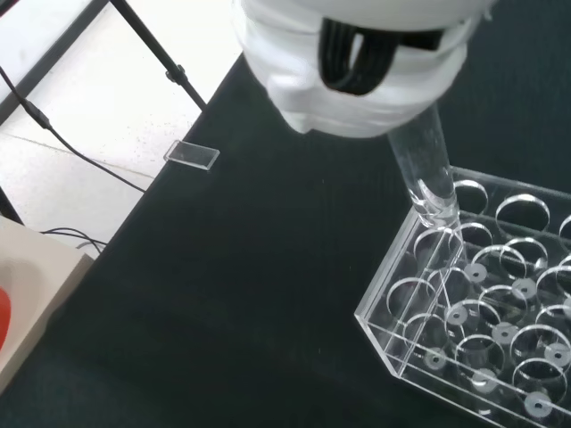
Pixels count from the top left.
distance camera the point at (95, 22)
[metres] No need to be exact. 2.16 metres.
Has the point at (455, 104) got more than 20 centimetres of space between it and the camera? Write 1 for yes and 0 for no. 1
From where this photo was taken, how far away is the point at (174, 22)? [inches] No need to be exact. 77 inches.
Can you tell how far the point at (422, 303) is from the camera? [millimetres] 256 millimetres.
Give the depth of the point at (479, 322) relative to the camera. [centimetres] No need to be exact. 27 centimetres.
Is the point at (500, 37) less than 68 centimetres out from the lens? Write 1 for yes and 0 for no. 1
